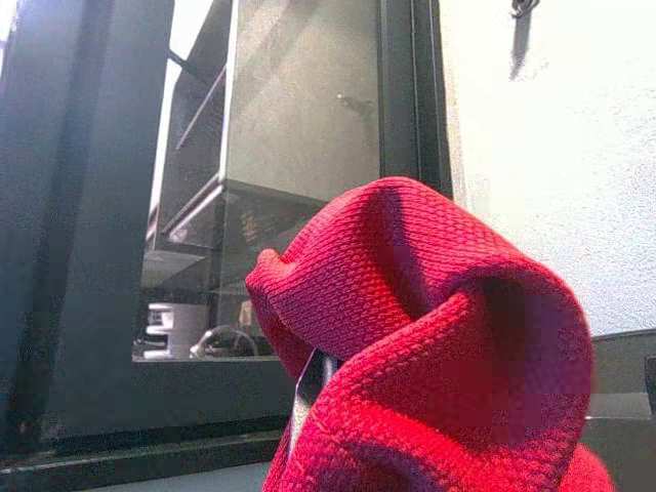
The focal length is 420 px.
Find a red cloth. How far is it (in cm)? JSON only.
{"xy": [447, 330], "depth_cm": 6.1}
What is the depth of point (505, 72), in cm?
61.7
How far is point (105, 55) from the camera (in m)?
0.388
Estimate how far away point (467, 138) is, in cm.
68.1
